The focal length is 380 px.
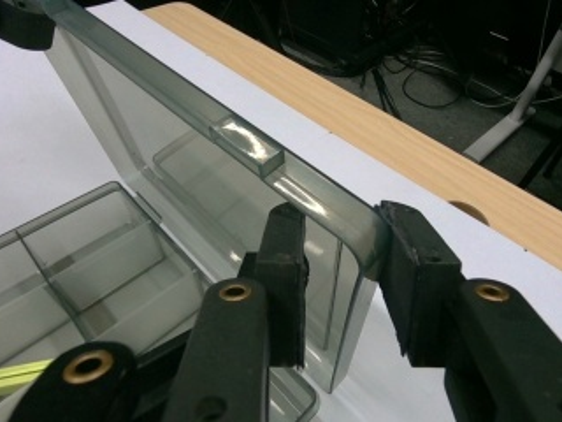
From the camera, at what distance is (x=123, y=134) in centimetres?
23.8

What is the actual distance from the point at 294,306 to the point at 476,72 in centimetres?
200.2

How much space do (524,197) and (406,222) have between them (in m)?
0.337

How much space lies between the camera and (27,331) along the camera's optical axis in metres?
0.226

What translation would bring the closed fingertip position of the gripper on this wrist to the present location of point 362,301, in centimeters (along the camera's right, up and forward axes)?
(0.7, -1.9, 0.3)

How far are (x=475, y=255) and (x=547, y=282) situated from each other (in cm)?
5.3

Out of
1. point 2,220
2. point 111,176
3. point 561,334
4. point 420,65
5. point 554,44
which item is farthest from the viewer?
point 420,65

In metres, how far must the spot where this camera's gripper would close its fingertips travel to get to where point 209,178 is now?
0.093

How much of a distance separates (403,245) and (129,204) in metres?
0.233

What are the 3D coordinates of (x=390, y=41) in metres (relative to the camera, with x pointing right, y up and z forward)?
(0.493, 0.759, 1.669)

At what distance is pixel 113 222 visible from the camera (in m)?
0.287

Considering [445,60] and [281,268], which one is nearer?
[281,268]

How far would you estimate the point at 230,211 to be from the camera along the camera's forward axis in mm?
192

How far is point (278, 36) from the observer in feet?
5.652

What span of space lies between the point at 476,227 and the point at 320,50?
5.032ft

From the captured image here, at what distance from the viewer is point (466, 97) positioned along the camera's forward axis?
5.282 feet

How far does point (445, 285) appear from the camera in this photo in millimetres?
72

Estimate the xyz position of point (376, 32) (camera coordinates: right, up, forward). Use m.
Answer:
(0.430, 0.797, 1.672)

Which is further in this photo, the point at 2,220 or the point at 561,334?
the point at 2,220

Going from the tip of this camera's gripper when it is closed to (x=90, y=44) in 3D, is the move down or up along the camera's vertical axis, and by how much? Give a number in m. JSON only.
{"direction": "up", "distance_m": 0.072}

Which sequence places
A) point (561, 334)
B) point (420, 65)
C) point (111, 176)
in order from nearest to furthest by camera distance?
1. point (561, 334)
2. point (111, 176)
3. point (420, 65)

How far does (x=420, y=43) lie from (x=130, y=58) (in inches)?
78.76

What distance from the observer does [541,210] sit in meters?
0.344

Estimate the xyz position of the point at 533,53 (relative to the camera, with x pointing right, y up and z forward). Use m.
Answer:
(1.089, 0.680, 1.559)

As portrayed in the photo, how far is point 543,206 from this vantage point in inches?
13.64

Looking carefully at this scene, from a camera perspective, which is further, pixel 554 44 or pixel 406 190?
pixel 554 44

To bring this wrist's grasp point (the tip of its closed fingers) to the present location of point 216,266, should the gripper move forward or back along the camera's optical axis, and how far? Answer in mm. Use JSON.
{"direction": "forward", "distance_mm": 134}
